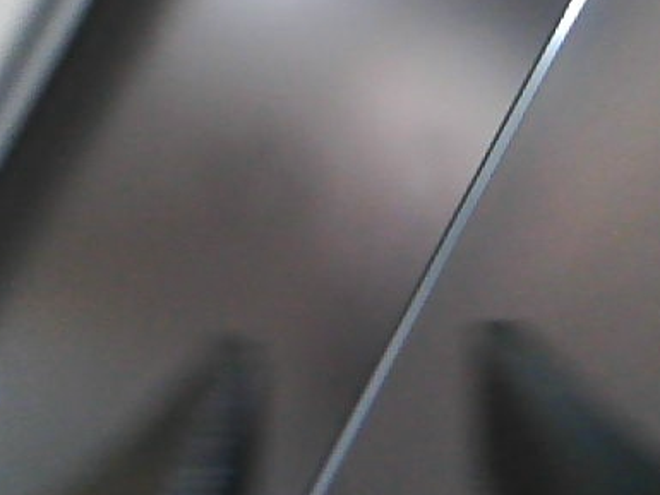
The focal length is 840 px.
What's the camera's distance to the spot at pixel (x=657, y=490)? about 7.9 cm
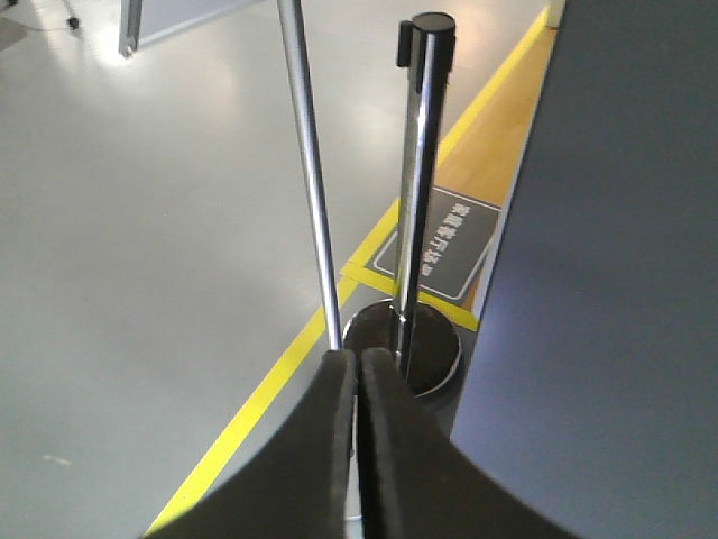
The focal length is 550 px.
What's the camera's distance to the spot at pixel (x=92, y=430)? about 127.7 cm
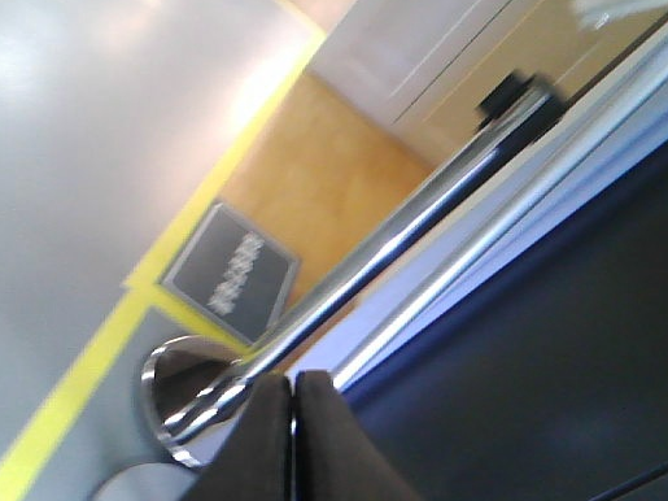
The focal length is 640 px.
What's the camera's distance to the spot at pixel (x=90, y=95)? about 166.5 cm
